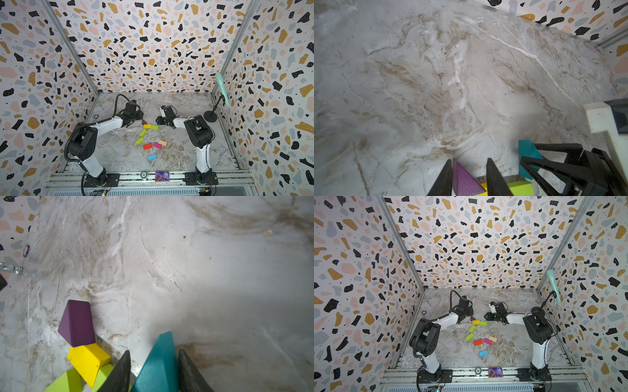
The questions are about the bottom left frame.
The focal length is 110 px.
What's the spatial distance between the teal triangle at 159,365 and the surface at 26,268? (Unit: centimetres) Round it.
Straight line: 48 centimetres.
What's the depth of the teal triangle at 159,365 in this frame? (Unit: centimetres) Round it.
Approximately 8 centimetres.
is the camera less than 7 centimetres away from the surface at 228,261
No.
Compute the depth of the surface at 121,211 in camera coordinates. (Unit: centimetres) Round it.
About 17 centimetres from the camera.
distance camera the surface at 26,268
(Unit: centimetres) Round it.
33 centimetres, roughly.
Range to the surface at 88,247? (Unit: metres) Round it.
0.19 metres.
